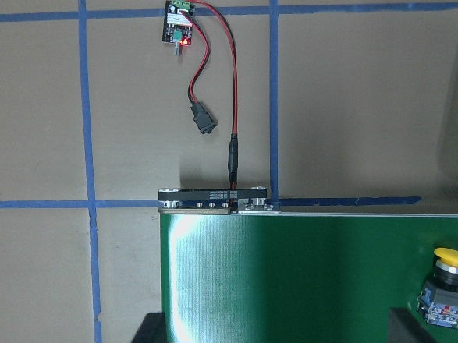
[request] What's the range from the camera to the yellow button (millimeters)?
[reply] 377 mm
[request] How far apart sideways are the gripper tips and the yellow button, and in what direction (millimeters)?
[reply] right 201 mm
